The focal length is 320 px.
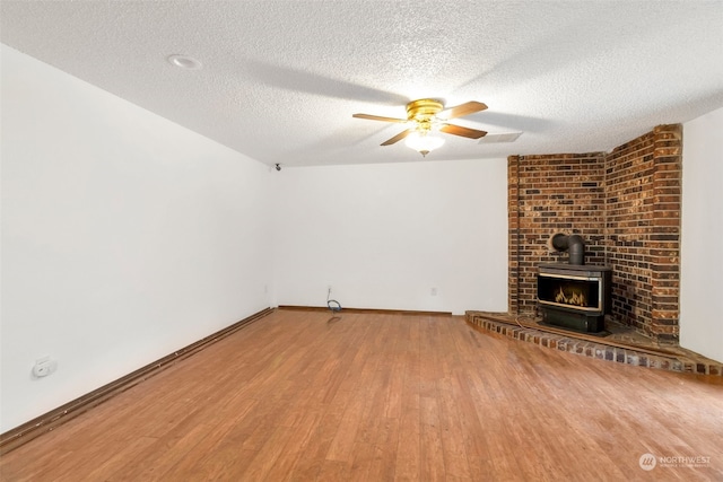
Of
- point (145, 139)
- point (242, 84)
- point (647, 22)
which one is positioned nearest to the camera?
point (647, 22)

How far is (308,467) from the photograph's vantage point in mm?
1662

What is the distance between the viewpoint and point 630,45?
5.84 feet

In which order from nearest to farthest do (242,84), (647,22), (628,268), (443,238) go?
(647,22) < (242,84) < (628,268) < (443,238)

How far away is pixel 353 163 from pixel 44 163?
352cm

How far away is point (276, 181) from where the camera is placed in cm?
523

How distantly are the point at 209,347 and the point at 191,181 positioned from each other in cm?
178

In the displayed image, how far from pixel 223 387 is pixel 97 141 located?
210 centimetres

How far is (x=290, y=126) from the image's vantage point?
3.17 meters

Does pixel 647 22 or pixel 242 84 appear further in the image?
pixel 242 84

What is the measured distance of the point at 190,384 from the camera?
2582mm

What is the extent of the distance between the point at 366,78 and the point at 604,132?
9.25 ft

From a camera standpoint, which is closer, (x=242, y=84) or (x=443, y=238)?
(x=242, y=84)

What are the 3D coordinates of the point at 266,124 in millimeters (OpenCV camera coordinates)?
(-931, -1135, 3109)

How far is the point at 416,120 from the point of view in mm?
2525

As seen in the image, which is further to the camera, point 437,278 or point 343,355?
point 437,278

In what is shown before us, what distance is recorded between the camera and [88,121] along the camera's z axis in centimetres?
231

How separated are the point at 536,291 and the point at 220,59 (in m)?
4.53

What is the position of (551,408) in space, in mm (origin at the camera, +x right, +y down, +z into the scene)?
(1326, 1165, 2221)

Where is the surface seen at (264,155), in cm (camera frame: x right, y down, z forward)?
(-133, -118, 439)

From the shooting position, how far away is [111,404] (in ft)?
7.44

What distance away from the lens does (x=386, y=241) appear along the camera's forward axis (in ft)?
16.1

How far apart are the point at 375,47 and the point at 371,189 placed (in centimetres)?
317
